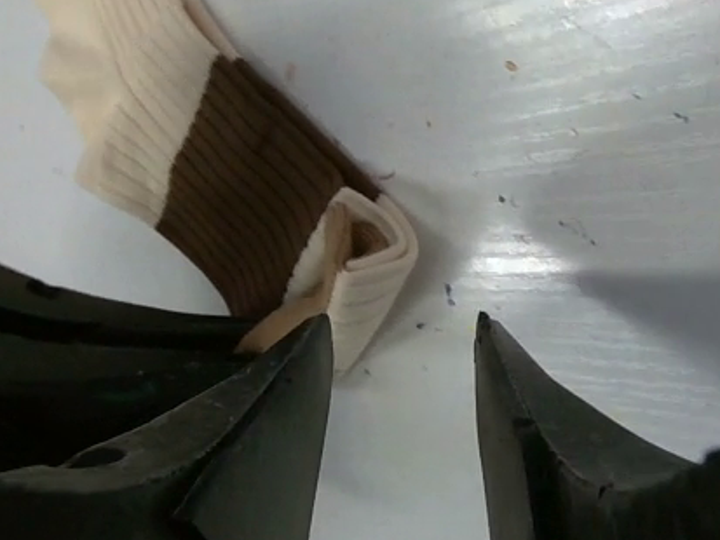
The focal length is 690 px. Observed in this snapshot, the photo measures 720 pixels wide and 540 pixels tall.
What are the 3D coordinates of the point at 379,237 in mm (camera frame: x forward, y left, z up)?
(185, -5, 9)

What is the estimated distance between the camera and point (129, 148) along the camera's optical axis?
0.857ft

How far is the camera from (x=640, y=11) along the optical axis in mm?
128

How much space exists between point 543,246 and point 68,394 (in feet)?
0.414

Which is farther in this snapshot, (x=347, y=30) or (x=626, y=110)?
(x=347, y=30)

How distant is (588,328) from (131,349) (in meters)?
0.122

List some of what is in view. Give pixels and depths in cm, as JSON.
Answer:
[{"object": "folded cuff", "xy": [368, 265], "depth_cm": 17.2}]

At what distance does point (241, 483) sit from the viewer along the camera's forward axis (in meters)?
0.086

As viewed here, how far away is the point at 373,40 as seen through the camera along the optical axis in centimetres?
17.6

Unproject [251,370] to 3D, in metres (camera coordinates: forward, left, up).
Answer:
(0.113, 0.017, -0.016)

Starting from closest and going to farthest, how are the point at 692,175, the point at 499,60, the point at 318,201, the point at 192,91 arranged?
the point at 692,175 → the point at 499,60 → the point at 318,201 → the point at 192,91

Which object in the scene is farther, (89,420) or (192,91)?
(192,91)

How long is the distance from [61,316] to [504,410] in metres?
0.142

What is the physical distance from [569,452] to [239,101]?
16.6cm

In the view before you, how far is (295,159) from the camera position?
0.203m

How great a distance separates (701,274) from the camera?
0.446ft

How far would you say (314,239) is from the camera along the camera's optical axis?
0.669 ft

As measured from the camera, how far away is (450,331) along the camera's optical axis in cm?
18.9
